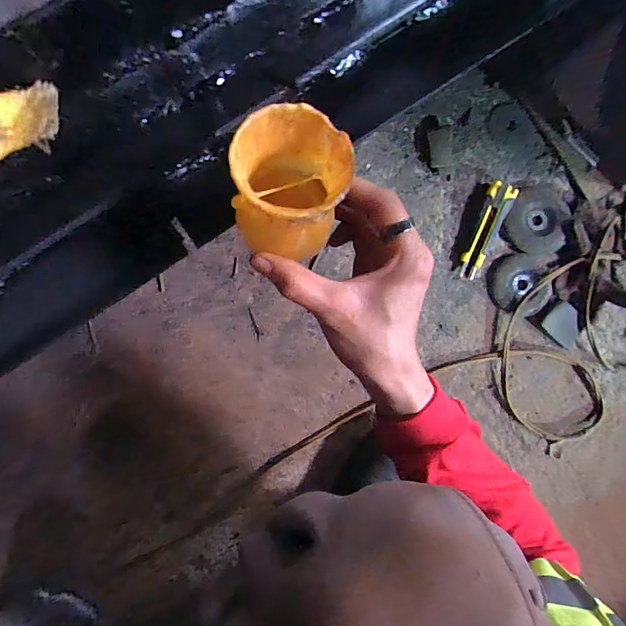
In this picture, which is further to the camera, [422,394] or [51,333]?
[51,333]

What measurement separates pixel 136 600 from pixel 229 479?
6.79 inches

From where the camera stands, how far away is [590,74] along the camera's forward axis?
0.519 m

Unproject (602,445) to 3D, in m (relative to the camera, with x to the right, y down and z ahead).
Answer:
(0.411, 0.189, 0.589)

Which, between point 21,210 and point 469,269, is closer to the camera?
point 21,210

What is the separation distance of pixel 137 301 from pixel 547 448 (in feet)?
1.925

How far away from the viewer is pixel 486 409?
1.896 ft

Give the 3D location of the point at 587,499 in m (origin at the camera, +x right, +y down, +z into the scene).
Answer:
(0.395, 0.270, 0.599)

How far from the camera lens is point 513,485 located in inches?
11.84

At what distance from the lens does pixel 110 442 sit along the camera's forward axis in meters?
0.521

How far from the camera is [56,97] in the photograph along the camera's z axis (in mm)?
240

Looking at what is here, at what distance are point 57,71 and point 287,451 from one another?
0.460 metres

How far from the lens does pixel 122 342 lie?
1.717 ft

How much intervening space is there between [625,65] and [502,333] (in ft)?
1.147

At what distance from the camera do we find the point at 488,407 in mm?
577

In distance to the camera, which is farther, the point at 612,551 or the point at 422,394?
the point at 612,551

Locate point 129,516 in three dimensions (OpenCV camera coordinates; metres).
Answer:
(-0.229, 0.255, 0.520)

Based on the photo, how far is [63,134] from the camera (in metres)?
0.272

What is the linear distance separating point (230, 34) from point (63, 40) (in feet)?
0.353

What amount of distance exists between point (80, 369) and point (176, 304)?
143 mm

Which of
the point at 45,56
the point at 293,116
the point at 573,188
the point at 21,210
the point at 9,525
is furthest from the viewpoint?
the point at 573,188

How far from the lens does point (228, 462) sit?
0.534 meters

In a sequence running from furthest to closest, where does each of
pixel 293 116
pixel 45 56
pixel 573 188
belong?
1. pixel 573 188
2. pixel 45 56
3. pixel 293 116
